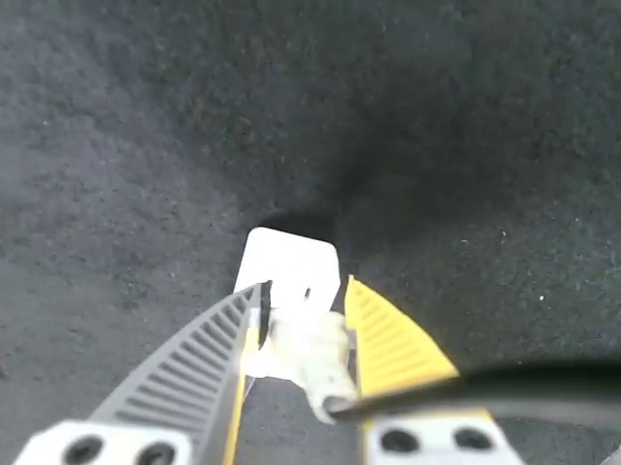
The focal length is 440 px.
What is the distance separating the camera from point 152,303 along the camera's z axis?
15.7cm

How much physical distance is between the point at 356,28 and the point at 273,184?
0.162 feet

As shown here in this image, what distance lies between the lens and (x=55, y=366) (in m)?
0.170

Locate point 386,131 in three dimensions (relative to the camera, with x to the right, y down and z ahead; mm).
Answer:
(25, -28, 129)

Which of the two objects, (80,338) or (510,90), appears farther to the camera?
(80,338)

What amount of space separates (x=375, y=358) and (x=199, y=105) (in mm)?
83

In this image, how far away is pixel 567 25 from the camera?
0.380ft

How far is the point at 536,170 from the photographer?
0.135m

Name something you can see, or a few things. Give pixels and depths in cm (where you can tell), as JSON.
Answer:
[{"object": "white socket", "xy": [289, 260], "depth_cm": 13.3}, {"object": "white plug", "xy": [303, 352]}]

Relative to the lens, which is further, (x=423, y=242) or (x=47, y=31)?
(x=423, y=242)

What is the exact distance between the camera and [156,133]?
0.128m

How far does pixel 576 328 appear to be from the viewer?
164mm

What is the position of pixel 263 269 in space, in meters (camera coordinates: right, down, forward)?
(-0.011, 0.013, 0.135)

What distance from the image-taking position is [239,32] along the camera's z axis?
0.116 meters

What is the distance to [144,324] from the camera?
0.161 metres

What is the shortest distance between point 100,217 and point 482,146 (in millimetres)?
120

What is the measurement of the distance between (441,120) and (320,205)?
1.71 inches

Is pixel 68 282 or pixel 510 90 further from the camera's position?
pixel 68 282
